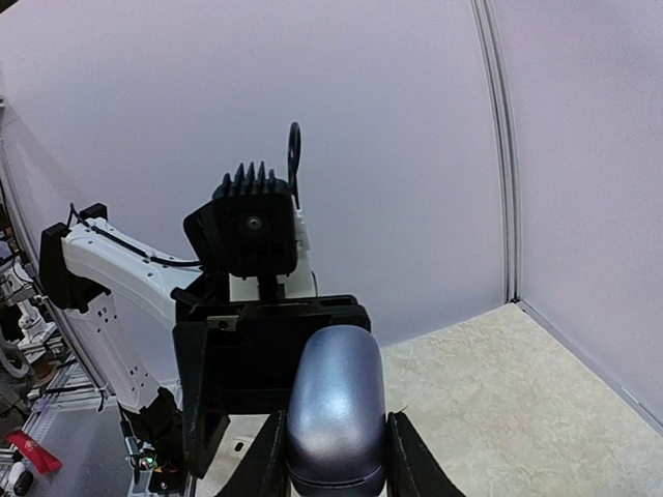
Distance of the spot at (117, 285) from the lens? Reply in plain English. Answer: Along the camera's viewing axis, the spot at (117, 285) is 12.7 in out.
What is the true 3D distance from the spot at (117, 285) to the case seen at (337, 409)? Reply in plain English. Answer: The distance of the spot at (117, 285) from the case seen at (337, 409) is about 13.1 in.
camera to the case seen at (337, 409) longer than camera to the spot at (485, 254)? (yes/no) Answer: no
